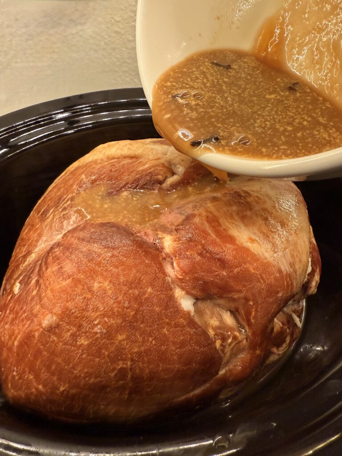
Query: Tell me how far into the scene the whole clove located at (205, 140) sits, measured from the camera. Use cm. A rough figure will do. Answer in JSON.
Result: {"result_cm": 37}
